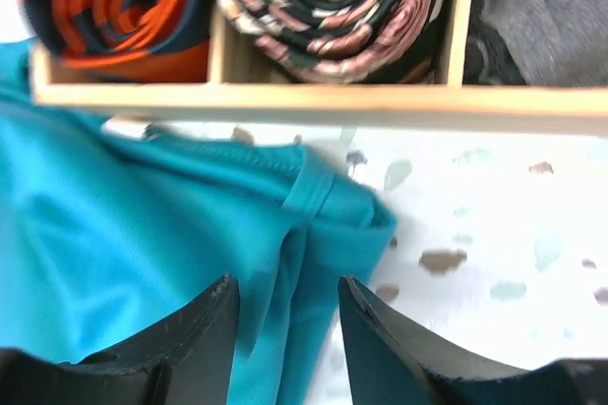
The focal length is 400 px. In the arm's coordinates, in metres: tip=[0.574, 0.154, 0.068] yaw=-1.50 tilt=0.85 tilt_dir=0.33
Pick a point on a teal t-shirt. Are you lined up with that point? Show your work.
Teal t-shirt: at (92, 230)
Going straight down, the gripper lands at: (298, 278)
Error right in the picture ≈ -0.075 m
Error up in the picture ≈ 0.020 m
Picture right, in the arm's axes = (cos(yaw), sin(yaw)) = (cos(-1.50), sin(-1.50)) = (0.071, -0.997)
Picture up, in the arm's axes = (-sin(yaw), cos(yaw)) = (0.997, 0.071)
Move = error right × picture right + error up × picture up = -0.075 × (0.071, -0.997) + 0.020 × (0.997, 0.071) = (0.015, 0.076) m
New position = tip + move = (0.574, 0.154) + (0.015, 0.076) = (0.589, 0.230) m
Length of the move = √(0.015² + 0.076²) = 0.077 m
Lined up (within 0.02 m)? 0.077 ≥ 0.02, so no
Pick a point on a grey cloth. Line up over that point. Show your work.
Grey cloth: at (552, 27)
Going straight down, the gripper lands at: (298, 278)
Error right in the picture ≈ 0.082 m
Error up in the picture ≈ 0.078 m
Picture right, in the arm's axes = (cos(yaw), sin(yaw)) = (cos(-1.50), sin(-1.50)) = (0.071, -0.997)
Picture up, in the arm's axes = (-sin(yaw), cos(yaw)) = (0.997, 0.071)
Move = error right × picture right + error up × picture up = 0.082 × (0.071, -0.997) + 0.078 × (0.997, 0.071) = (0.084, -0.076) m
New position = tip + move = (0.574, 0.154) + (0.084, -0.076) = (0.658, 0.078) m
Length of the move = √(0.084² + (-0.076)²) = 0.113 m
Lined up before moving (within 0.02 m)? 0.113 ≥ 0.02, so no
